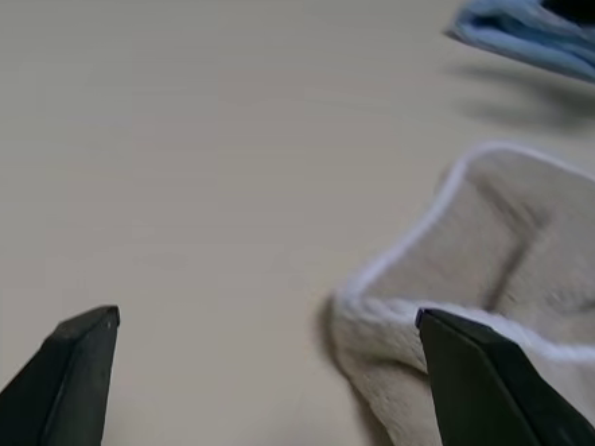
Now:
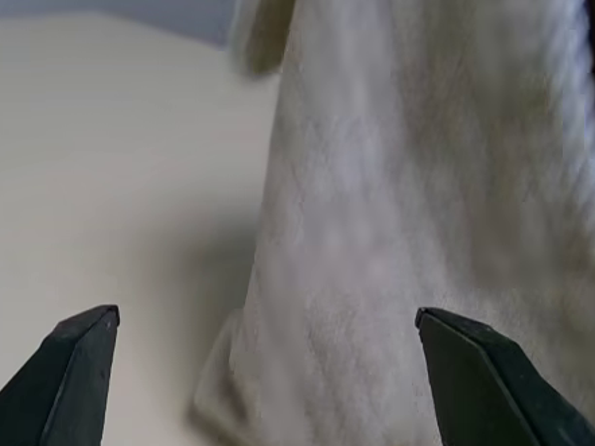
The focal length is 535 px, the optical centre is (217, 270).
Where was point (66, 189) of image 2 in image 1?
[158, 52]
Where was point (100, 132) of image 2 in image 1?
[187, 2]
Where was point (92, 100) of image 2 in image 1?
out of view
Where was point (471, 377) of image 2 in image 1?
on the gripper
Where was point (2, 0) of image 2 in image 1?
out of view
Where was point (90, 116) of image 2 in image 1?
out of view
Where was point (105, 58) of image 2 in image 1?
out of view
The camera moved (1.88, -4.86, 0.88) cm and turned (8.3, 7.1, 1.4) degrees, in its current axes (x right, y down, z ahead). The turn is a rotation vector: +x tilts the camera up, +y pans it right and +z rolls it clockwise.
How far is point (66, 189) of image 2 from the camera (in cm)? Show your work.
Match in image 1: (158, 52)
Lens distortion: small
Corrected for the turn = (158, 52) rotated by (-8.3, -7.1, -1.4) degrees = (90, 137)
Parallax in y = 137 - 189 = -52 px
Pixels from centre = 137 - 270 = -133 px
Depth = (focal length * move down - pixels from centre * move ahead) / parallax = (535 * (-4.86) - (-133) * 0.88) / (-52) = (-2600.1 - (-117.04)) / (-52) = -2483.06 / (-52) = 47.8 cm
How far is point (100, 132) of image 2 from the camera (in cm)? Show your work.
Match in image 1: (187, 2)
Lens distortion: small
Corrected for the turn = (187, 2) rotated by (-8.3, -7.1, -1.4) degrees = (118, 91)
Parallax in y = 91 - 132 = -41 px
Pixels from centre = 91 - 270 = -179 px
Depth = (focal length * move down - pixels from centre * move ahead) / parallax = (535 * (-4.86) - (-179) * 0.88) / (-41) = (-2600.1 - (-157.52)) / (-41) = -2442.58 / (-41) = 59.6 cm
